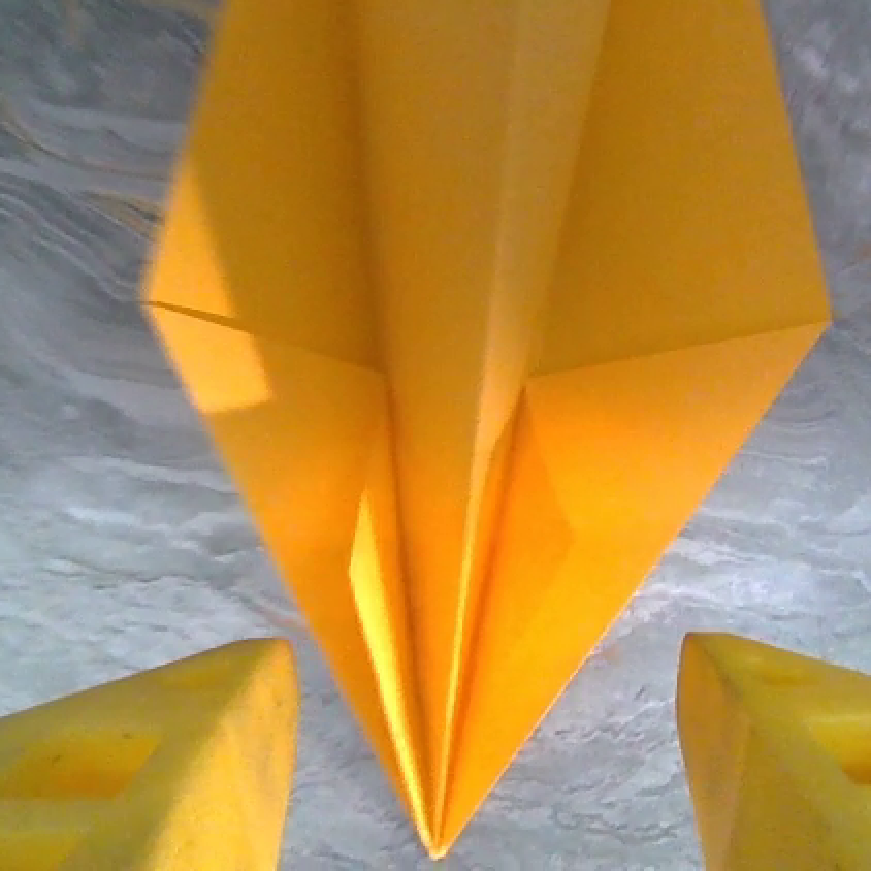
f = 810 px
[request] Does the ray from the fingers go within 2.4 centimeters of the orange paper plane seen at 488,287?
[reply] No.
[request] Forward distance along the gripper's axis, fingertips to the orange paper plane seen at 488,287?
[reply] 3.8 centimeters.
